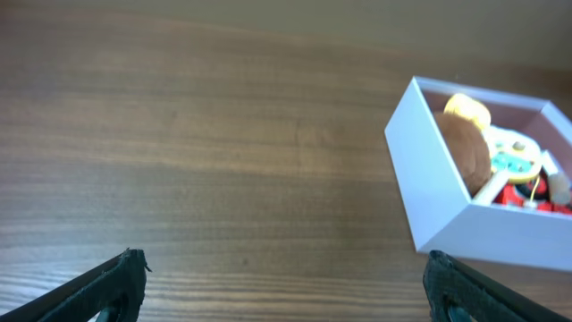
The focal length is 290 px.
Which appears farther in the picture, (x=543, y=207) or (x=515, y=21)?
(x=515, y=21)

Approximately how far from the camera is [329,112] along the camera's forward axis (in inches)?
17.15

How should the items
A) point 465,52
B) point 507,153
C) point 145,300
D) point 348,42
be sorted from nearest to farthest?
point 145,300, point 507,153, point 348,42, point 465,52

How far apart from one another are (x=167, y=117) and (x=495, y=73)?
0.672 m

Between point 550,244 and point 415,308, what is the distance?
0.503ft

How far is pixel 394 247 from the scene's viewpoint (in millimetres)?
298

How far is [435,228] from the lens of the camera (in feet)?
0.900

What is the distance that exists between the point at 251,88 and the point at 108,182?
0.785 feet

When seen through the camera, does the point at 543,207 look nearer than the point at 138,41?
Yes

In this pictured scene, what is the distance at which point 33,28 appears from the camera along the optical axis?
463 mm

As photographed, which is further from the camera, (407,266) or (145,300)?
(407,266)

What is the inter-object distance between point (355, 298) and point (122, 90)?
1.265 ft

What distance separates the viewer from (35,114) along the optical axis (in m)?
0.341

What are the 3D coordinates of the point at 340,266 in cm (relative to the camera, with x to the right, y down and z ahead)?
(5.1, 10.0, 27.4)

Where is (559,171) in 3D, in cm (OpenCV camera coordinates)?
(30.8, 1.1, 32.4)

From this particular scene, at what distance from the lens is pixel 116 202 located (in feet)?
0.926

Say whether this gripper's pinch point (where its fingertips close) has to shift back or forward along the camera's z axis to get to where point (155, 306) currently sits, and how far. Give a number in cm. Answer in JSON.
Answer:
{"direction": "forward", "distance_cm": 13.2}

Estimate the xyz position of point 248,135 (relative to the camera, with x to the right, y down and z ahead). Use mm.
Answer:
(-49, -34, 375)

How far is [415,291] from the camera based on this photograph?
0.270 meters

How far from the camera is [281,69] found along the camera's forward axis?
497mm

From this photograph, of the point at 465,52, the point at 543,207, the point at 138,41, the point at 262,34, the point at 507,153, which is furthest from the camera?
the point at 465,52

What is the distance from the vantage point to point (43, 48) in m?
0.430

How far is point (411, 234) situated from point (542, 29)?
2.097 ft

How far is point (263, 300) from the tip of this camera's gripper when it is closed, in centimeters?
17.1

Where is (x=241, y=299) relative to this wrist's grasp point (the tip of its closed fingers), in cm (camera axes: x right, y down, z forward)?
(-3.7, 8.1, 14.6)

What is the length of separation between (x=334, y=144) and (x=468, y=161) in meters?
0.157

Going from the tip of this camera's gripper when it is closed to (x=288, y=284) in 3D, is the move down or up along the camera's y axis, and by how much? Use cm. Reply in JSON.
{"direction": "down", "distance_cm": 7.5}
